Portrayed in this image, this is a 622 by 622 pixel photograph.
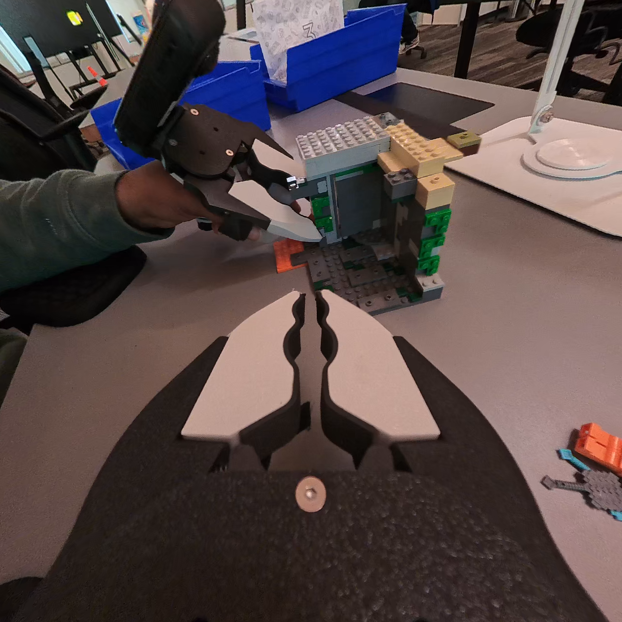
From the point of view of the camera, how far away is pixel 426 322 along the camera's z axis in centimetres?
20.0

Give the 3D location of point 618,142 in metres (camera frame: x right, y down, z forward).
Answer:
(0.330, -0.181, 0.280)

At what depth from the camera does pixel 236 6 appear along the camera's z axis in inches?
94.98

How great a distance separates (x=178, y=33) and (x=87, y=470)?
275 millimetres

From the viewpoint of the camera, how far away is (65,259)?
11.00 inches

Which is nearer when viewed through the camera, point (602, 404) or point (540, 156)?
point (602, 404)

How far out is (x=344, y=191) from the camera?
0.728 feet

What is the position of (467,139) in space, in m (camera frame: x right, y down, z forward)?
(0.106, -0.116, 0.176)

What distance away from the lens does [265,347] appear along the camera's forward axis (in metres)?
0.090

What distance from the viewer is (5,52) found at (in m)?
3.984

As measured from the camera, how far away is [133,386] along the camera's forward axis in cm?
21.7

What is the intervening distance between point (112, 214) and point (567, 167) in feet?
1.476

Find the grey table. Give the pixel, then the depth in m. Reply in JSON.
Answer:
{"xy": [504, 336], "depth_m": 0.181}

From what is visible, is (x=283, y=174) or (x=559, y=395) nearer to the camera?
(x=559, y=395)

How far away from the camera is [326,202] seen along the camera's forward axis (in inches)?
8.99

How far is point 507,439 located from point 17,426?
36.0 centimetres

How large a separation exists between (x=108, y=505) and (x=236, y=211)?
0.203 m

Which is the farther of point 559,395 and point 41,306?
point 41,306
